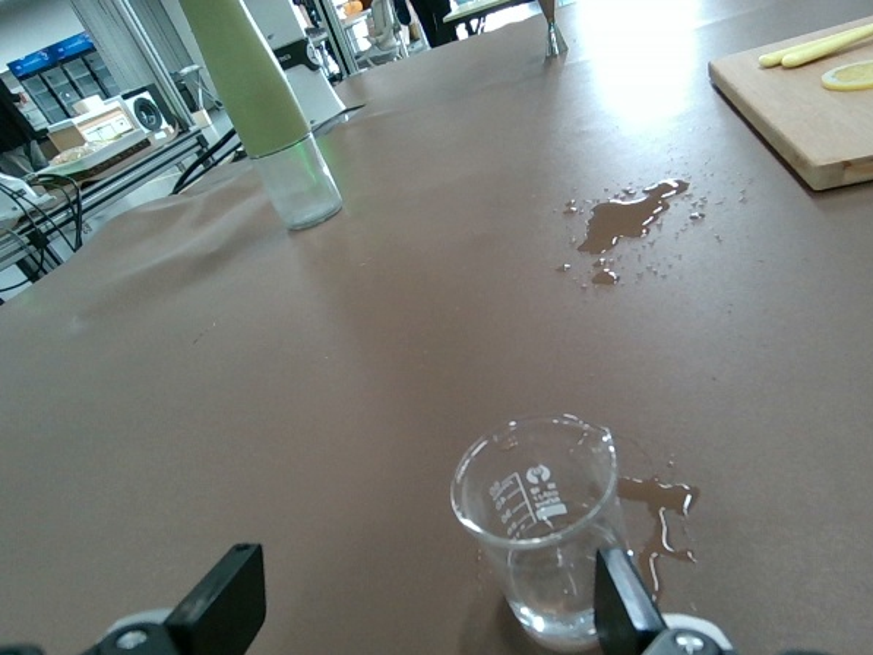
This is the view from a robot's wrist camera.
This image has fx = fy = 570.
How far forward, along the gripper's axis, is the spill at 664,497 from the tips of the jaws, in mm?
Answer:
47 mm.
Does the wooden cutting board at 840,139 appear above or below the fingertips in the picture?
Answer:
In the picture, the wooden cutting board at 840,139 is above the fingertips.
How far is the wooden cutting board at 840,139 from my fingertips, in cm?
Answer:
I estimate 37.5 cm.
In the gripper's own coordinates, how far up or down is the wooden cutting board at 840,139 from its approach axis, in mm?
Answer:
The up/down move of the end effector in its own frame that lines it up with the wooden cutting board at 840,139 is 174 mm up.
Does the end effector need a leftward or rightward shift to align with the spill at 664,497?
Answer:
The answer is right.
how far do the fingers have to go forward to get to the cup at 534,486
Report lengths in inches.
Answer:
Something like 1.6 in.
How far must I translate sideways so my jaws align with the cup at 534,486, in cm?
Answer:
3.4 cm to the right to line up with the cup at 534,486.
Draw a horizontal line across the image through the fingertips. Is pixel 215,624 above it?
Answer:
No.
